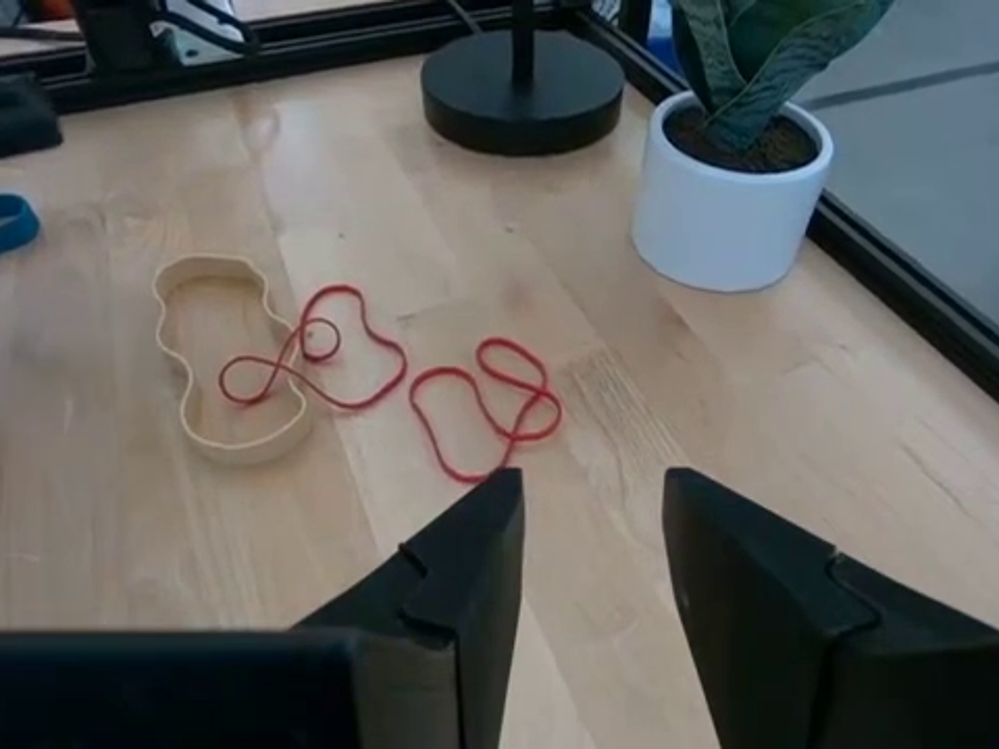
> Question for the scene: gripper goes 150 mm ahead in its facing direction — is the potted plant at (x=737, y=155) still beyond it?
Yes
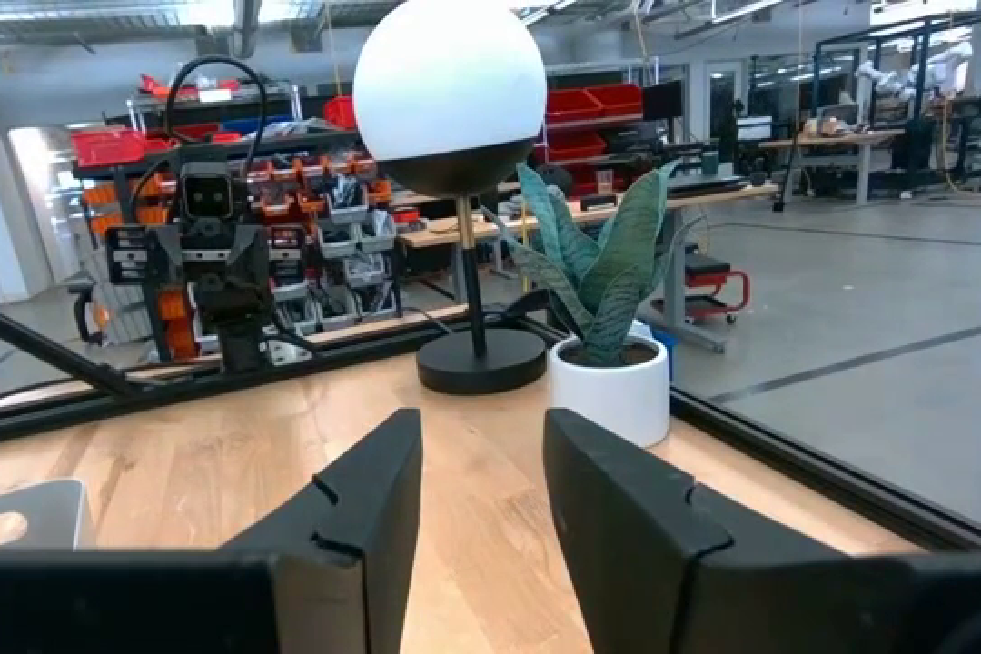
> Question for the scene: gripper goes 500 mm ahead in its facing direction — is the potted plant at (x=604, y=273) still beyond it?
No
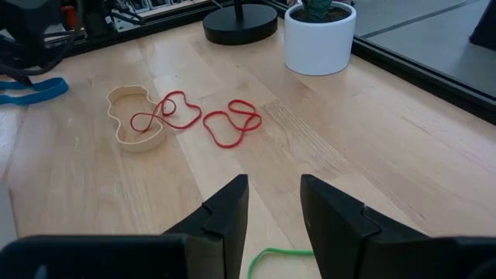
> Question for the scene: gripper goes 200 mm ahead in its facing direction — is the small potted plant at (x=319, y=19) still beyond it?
Yes
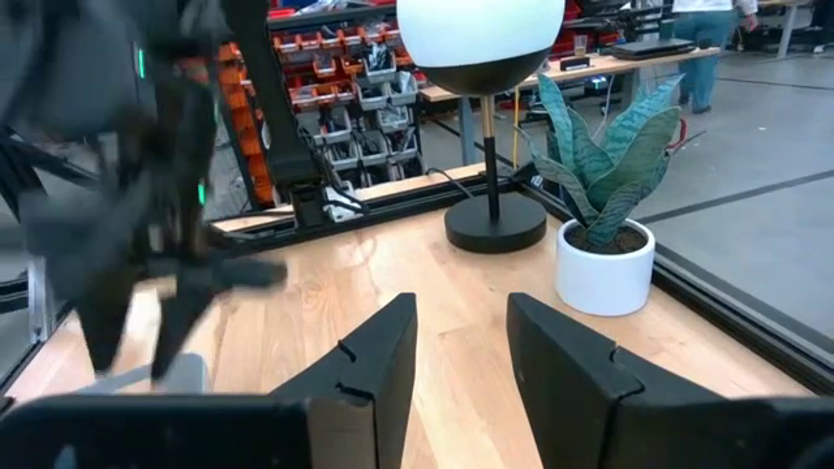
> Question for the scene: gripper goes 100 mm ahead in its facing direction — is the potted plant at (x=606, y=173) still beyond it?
Yes
